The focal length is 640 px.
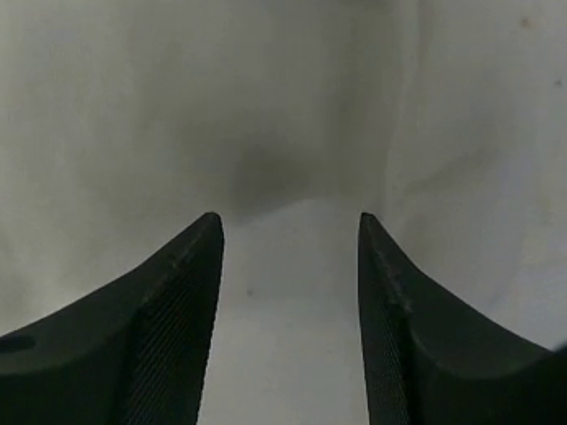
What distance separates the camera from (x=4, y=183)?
0.525 feet

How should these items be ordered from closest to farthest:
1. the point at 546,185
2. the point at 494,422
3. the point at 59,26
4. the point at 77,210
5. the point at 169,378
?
1. the point at 494,422
2. the point at 169,378
3. the point at 59,26
4. the point at 77,210
5. the point at 546,185

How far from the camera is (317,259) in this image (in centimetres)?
18.8

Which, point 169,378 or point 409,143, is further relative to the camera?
point 409,143

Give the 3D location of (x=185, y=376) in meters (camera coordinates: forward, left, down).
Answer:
(0.102, 0.015, 0.025)

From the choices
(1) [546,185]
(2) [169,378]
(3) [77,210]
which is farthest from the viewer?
(1) [546,185]

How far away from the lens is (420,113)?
17.1cm

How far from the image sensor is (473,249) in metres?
0.19

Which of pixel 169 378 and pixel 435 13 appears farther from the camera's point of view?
pixel 435 13

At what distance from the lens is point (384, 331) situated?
83 mm

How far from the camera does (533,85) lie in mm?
171

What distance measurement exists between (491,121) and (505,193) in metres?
0.02

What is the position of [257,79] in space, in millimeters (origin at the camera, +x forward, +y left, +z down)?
(159, 6, -33)

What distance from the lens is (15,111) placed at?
152 mm

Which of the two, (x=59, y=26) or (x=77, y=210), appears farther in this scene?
(x=77, y=210)

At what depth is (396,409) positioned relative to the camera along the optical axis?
6.4cm

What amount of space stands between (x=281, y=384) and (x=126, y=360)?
14.3 cm

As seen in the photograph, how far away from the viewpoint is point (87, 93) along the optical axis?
0.15 meters

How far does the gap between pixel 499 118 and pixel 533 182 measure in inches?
0.97

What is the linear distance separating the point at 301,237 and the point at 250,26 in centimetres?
6.2

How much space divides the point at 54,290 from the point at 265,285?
0.06 metres

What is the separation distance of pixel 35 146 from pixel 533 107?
0.13 metres

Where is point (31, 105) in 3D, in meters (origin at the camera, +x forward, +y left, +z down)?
(0.152, 0.059, -0.025)
